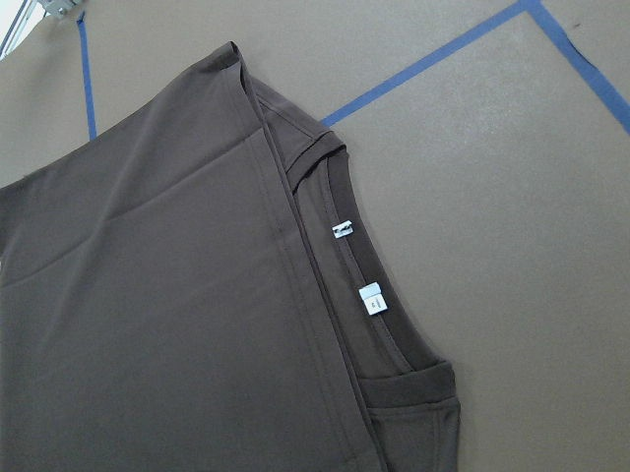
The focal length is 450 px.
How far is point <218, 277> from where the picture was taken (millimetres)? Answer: 350 millimeters
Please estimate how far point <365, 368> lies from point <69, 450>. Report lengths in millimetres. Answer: 253 millimeters
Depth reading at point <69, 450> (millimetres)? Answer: 357 millimeters
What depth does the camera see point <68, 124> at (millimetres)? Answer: 513 millimeters
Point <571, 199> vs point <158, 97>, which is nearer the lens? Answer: Point <571, 199>
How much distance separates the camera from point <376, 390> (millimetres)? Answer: 271 millimeters
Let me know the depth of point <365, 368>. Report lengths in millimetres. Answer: 280 millimeters
